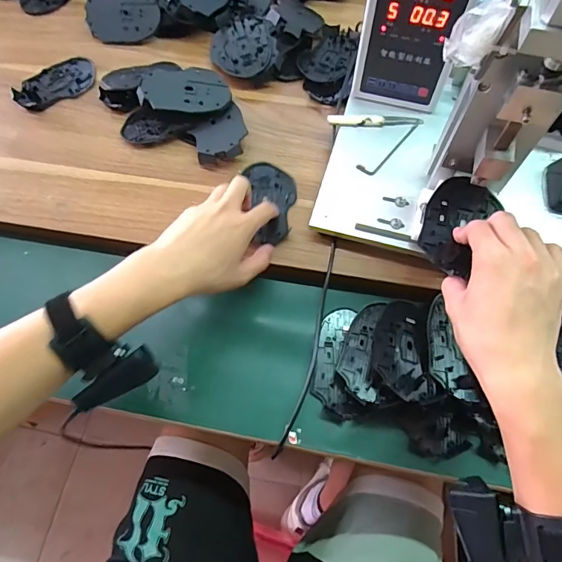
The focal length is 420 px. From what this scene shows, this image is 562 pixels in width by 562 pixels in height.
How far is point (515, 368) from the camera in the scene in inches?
11.61

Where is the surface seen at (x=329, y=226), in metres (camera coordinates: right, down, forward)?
(0.053, -0.060, 0.455)

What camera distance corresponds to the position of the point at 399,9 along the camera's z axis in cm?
43.2

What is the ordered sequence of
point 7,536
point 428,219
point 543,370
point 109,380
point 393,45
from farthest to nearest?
point 7,536, point 393,45, point 428,219, point 109,380, point 543,370

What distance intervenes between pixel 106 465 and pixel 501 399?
3.665ft

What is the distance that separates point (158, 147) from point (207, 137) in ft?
0.230

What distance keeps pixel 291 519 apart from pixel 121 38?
99.9cm

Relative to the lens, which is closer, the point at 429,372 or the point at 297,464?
the point at 429,372

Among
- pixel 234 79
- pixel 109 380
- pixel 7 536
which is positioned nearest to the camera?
pixel 109 380

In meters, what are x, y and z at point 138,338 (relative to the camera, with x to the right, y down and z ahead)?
(-0.153, 0.061, 0.446)

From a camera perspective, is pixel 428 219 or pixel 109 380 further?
pixel 428 219

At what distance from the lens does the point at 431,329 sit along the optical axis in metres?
0.433

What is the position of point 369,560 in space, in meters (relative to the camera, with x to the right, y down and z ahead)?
(0.108, 0.343, 0.510)

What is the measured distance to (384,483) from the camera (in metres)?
0.557

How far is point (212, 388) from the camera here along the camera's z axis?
0.444m

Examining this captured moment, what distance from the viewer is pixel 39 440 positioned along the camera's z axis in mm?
1080

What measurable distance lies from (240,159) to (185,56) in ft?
0.775

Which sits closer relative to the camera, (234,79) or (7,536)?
(234,79)

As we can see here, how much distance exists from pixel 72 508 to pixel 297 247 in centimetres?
102.7

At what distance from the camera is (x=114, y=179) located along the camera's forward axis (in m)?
0.520

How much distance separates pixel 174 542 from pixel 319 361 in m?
0.281

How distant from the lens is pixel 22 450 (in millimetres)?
1060

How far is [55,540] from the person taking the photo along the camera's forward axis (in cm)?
103.9
